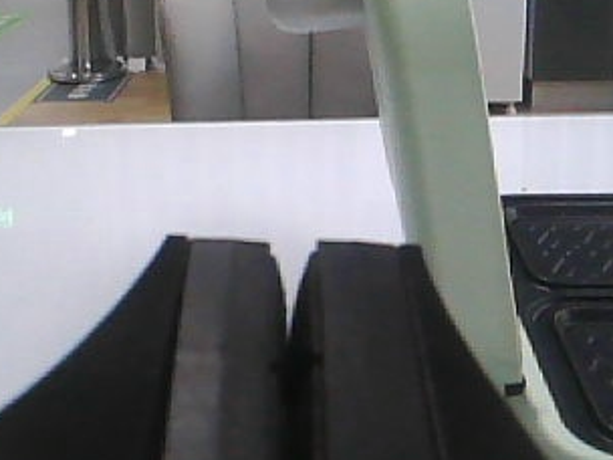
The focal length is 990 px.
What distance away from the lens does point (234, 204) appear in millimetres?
770

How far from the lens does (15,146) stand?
3.002ft

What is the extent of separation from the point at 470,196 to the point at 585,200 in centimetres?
29.6

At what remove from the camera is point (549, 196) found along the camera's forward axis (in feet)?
1.99

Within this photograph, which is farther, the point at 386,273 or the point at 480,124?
the point at 480,124

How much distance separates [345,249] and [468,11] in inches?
8.32

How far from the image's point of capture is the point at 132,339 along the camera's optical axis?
0.10m

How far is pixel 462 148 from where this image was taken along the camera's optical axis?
32.3cm

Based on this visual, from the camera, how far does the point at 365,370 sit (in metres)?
0.09

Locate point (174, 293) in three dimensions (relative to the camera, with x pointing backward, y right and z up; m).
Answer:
(-0.104, -0.014, -0.006)

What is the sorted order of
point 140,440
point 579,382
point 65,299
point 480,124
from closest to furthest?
point 140,440
point 480,124
point 579,382
point 65,299

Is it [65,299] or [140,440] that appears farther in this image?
[65,299]

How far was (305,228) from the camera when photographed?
2.370ft

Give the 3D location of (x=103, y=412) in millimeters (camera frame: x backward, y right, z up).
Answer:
(-83, -16, -15)

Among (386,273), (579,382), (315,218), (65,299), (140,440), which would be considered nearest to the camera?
(140,440)

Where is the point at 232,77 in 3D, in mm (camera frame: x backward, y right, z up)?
(-1662, -125, 257)

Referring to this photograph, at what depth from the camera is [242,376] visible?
93 millimetres

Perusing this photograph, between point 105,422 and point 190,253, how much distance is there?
33mm

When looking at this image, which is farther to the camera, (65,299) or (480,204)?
(65,299)

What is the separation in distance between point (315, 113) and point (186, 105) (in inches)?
9.40

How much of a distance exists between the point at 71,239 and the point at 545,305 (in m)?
0.37

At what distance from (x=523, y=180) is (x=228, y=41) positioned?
3.065 ft

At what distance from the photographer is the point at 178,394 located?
89 millimetres
